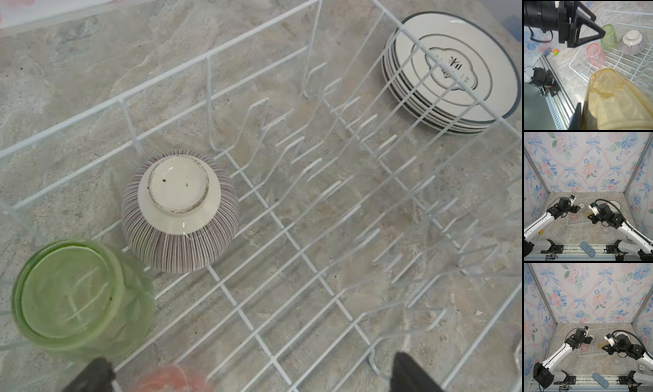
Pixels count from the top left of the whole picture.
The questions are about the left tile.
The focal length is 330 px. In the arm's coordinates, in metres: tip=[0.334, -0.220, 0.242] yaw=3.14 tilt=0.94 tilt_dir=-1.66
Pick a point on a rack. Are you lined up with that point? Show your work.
Rack: pixel (291, 233)
Spot straight below the gripper: (212, 367)
Error right in the picture ≈ 0.082 m
Error up in the picture ≈ 0.119 m
Picture right, in the arm's axes = (cos(yaw), sin(yaw)) = (cos(3.14), sin(3.14)) = (-1.000, 0.002)
Picture up, in the arm's axes = (-sin(yaw), cos(yaw)) = (-0.002, -1.000)
Move = error right × picture right + error up × picture up = 0.082 × (-1.000, 0.002) + 0.119 × (-0.002, -1.000) = (-0.082, -0.119) m
Goal = tip + move = (0.334, -0.220) + (-0.082, -0.119) = (0.252, -0.339) m
Length of the move = √((-0.082)² + (-0.119)²) = 0.145 m
Lined up (within 0.02 m)? 0.145 ≥ 0.02, so no
